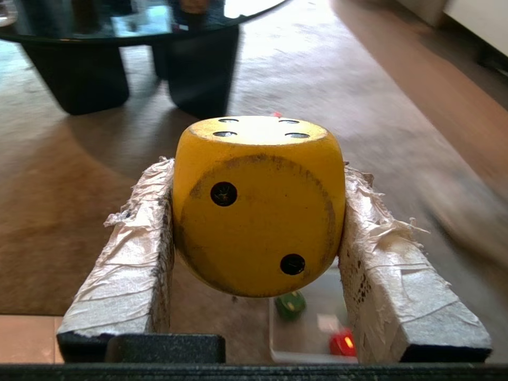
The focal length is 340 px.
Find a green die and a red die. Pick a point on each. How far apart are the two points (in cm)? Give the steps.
Green die: at (290, 305), depth ≈ 70.3 cm
Red die: at (342, 343), depth ≈ 67.6 cm
Difference in the image plane ≈ 12.0 cm
Depth difference = 70.3 − 67.6 = 2.7 cm
Straight-line distance = √(difference in the image plane² + depth difference²) = √(12.0² + 2.7²) = 12.3 cm
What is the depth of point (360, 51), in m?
1.46
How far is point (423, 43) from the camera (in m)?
1.52
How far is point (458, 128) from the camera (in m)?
1.12
